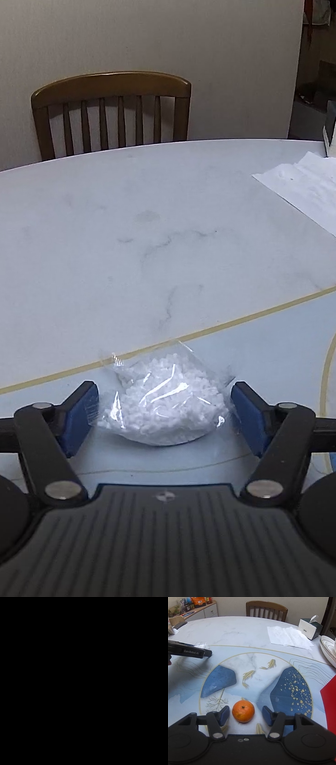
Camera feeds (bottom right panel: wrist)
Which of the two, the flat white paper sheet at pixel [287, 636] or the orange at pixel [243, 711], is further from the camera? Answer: It's the flat white paper sheet.
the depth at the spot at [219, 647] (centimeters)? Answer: About 27.6cm.
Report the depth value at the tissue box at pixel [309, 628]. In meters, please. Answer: I'd say 0.322m.
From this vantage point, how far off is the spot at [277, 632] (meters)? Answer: I'd say 0.344m.
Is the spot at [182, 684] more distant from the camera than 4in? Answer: Yes
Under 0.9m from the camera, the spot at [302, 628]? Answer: Yes
